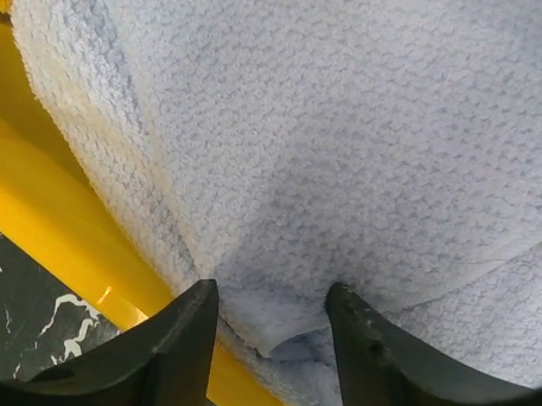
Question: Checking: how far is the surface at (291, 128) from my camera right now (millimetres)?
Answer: 137 millimetres

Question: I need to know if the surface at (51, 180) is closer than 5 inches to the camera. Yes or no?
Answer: no

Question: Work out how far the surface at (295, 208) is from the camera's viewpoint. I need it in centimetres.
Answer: 13.8 centimetres

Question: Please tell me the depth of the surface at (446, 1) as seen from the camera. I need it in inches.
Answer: 5.5 inches

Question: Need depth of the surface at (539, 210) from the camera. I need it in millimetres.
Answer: 132 millimetres

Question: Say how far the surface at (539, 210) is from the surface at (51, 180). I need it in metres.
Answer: 0.171 metres

